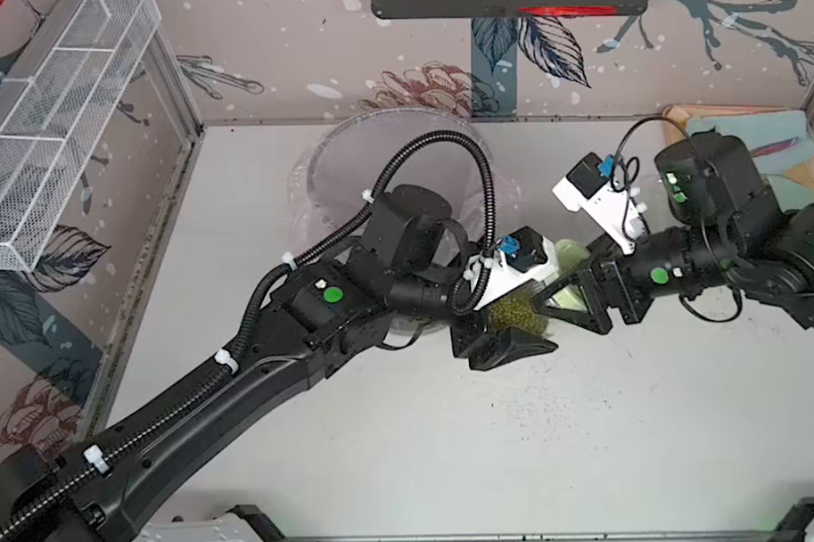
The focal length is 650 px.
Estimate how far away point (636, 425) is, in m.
0.88
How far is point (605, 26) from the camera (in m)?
1.15
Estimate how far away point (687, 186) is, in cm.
51.8
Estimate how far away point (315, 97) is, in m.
1.25
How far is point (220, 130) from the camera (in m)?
1.25
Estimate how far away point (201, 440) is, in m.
0.44
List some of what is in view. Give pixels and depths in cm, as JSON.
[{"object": "white wire mesh shelf", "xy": [101, 40], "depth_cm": 92.9}]
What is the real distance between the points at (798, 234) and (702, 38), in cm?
77.8
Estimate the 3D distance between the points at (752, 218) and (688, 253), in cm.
6.7
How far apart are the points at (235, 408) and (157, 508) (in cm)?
7.6
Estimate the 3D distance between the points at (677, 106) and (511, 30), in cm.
35.6
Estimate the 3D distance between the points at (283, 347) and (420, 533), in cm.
43.7
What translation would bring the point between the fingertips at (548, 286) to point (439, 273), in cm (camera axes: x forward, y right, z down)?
-3.6, -10.8, -1.9
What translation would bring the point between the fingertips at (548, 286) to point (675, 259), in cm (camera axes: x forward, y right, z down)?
-10.2, 9.5, -4.0
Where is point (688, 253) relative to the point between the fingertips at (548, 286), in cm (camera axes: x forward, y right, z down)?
-9.9, 10.8, -4.5
